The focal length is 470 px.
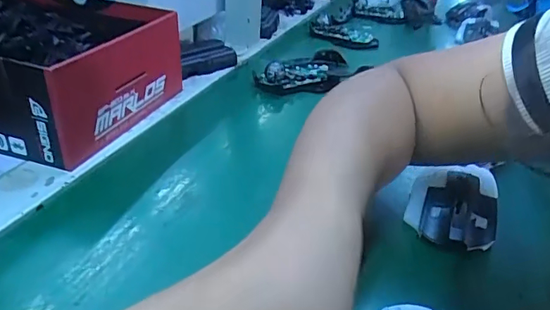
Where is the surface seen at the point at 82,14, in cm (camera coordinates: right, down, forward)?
(-21.4, -15.7, 55.3)

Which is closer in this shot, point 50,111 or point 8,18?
point 50,111

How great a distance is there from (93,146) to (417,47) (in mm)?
613

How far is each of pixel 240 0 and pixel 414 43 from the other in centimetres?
33.8

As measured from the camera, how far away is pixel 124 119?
0.459m

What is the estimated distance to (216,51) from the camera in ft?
1.978

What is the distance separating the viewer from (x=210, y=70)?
599 millimetres

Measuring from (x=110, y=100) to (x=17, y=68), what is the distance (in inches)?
3.13

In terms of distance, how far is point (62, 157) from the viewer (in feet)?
1.326

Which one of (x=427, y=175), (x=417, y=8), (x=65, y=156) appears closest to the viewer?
(x=427, y=175)

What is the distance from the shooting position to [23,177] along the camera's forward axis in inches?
15.64

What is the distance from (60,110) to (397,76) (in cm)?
26.0

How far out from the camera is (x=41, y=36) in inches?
20.64

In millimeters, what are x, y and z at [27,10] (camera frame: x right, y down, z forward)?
(-269, -157, 545)

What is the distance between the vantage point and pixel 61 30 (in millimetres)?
538

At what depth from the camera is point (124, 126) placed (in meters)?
0.463

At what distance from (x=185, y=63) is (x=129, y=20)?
7.9cm

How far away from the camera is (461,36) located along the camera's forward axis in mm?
742

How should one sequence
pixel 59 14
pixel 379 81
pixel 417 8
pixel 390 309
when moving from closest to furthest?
pixel 390 309
pixel 379 81
pixel 59 14
pixel 417 8

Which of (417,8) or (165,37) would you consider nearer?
(165,37)

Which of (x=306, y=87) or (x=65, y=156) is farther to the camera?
(x=306, y=87)

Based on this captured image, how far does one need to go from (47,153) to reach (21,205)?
0.054 metres

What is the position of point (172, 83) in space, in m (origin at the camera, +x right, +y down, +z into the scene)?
(-0.110, -0.077, 0.524)
